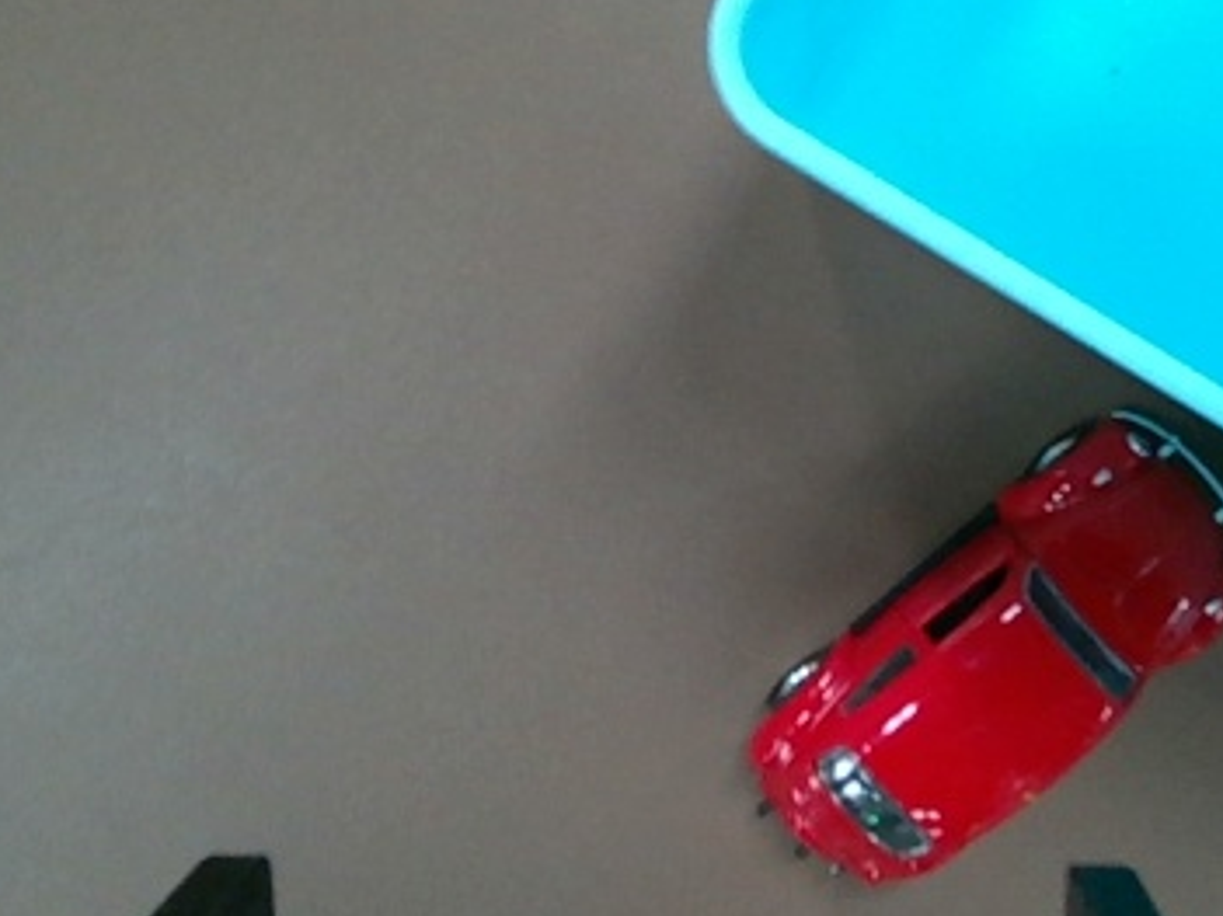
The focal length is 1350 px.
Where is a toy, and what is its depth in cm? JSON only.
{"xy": [1012, 687], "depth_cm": 25.0}
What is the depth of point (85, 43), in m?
0.27
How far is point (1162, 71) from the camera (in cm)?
26.8
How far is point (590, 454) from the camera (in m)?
0.28
